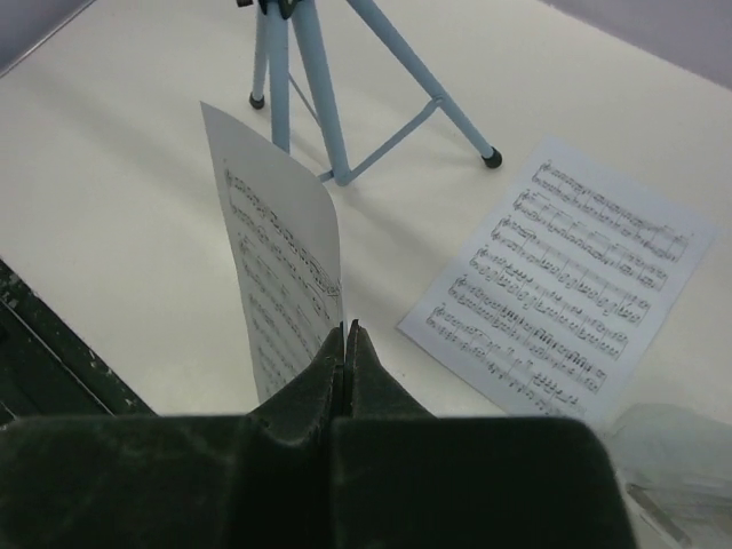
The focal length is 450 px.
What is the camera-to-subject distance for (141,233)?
0.536 metres

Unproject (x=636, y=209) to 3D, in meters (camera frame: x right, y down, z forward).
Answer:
(0.297, -0.075, 0.495)

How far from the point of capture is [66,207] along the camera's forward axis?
1.826 feet

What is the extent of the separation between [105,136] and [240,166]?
52.7 cm

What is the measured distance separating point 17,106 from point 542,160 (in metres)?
0.708

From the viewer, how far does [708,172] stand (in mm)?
503

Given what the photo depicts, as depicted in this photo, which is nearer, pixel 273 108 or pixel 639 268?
pixel 273 108

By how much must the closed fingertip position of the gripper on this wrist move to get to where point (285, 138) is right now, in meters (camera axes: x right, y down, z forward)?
(-0.056, -0.122, 0.182)

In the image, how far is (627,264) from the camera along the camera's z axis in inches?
18.72

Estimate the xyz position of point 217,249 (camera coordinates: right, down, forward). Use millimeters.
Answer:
(-176, -31, 520)

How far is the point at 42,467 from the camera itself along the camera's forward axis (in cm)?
3.1

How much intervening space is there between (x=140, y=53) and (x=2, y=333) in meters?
0.415

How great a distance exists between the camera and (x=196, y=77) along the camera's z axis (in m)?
0.611

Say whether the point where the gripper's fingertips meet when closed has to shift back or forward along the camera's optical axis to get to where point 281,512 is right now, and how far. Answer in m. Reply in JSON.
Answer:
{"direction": "back", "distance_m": 0.098}

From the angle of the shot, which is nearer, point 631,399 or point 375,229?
point 631,399

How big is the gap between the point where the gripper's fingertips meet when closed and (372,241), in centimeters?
36.4

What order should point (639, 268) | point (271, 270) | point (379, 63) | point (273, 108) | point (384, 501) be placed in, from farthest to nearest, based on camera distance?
point (379, 63) > point (639, 268) > point (273, 108) > point (271, 270) > point (384, 501)

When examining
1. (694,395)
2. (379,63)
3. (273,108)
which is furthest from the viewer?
(379,63)

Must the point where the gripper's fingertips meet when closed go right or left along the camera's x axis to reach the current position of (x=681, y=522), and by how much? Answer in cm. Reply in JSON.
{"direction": "right", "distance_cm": 23.4}

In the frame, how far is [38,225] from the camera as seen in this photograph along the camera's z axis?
21.69 inches

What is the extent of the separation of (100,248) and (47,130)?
0.688 ft

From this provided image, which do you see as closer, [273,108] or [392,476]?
[392,476]

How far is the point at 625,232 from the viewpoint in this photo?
48.8 centimetres

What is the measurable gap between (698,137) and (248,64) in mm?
572

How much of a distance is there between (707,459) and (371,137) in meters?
0.450

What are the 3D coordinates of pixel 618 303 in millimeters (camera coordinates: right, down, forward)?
(258, 28, 462)

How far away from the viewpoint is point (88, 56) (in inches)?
25.21
